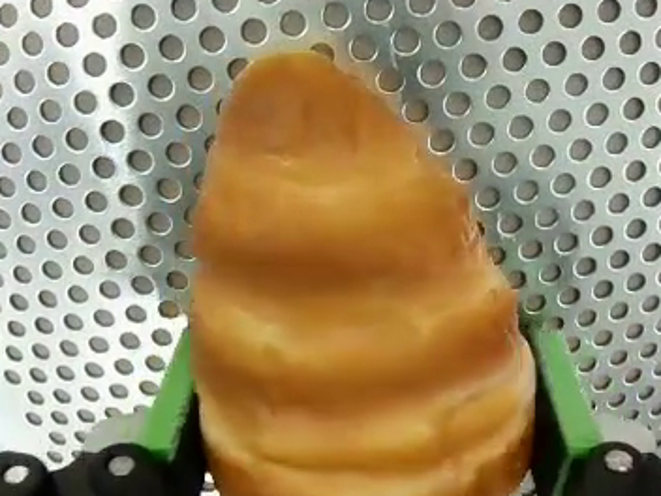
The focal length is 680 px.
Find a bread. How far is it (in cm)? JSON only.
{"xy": [363, 363], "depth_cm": 9.7}
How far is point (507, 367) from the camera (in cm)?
10.8
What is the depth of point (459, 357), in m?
0.101
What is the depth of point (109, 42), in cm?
12.3
